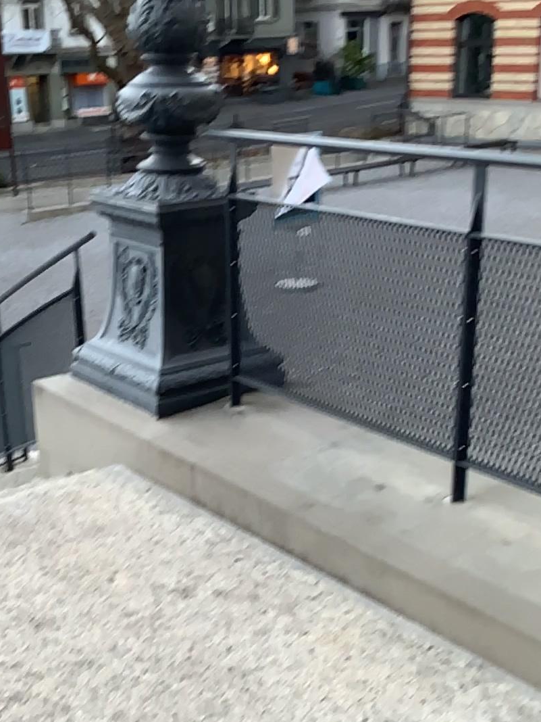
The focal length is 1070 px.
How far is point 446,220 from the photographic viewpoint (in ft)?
10.1

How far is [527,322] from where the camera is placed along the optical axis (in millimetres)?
2940

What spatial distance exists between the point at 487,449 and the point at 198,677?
1.10 meters

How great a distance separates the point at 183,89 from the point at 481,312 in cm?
151

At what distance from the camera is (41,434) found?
4.42m

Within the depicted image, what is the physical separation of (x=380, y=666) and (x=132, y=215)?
2.09m

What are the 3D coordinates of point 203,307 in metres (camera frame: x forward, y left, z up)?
(4.12, 0.26, 0.20)

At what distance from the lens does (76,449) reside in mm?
4222

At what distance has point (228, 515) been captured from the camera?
11.3 ft

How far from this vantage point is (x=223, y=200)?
4.02 m

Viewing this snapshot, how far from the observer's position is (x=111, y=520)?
347 centimetres

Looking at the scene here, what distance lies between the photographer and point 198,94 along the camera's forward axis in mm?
3933

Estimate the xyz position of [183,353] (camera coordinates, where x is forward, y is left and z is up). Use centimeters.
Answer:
(410, 33, 3)

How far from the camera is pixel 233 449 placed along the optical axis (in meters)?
3.62

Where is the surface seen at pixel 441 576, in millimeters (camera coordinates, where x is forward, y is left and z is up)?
(2816, -445, -561)
